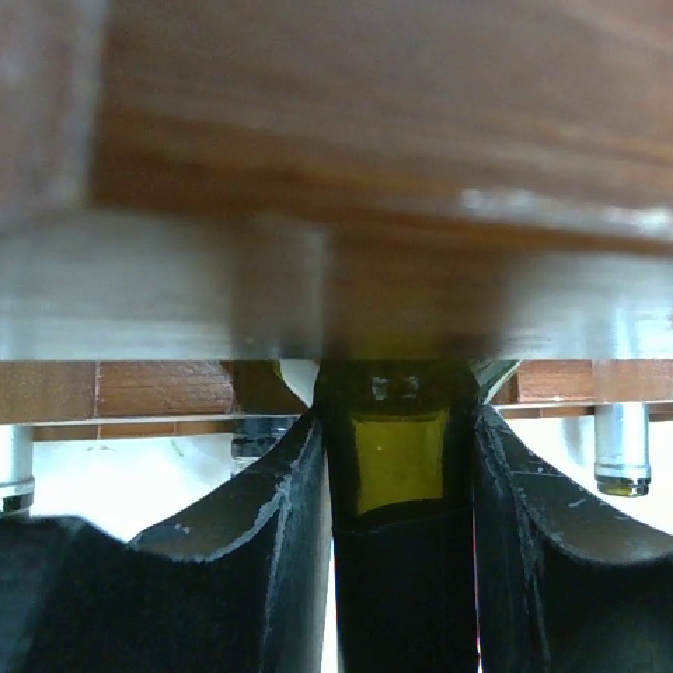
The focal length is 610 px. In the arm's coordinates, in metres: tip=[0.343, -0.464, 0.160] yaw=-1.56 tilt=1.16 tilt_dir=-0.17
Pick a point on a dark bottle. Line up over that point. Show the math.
Dark bottle: pixel (393, 407)
Spot straight below the gripper: (401, 415)
Error right in the picture ≈ -0.015 m
Error up in the picture ≈ -0.004 m
Picture right, in the arm's axes = (cos(yaw), sin(yaw)) = (cos(-1.56), sin(-1.56)) = (0.011, -1.000)
Picture up, in the arm's axes = (-sin(yaw), cos(yaw)) = (1.000, 0.011)
Move = error right * picture right + error up * picture up = -0.015 * (0.011, -1.000) + (-0.004) * (1.000, 0.011) = (-0.004, 0.015) m
Goal = tip + move = (0.343, -0.464) + (-0.004, 0.015) = (0.339, -0.449) m
Distance to move = sqrt((-0.004)^2 + 0.015^2) = 0.016 m
Already lined up (within 0.02 m)? 0.016 < 0.02, so yes
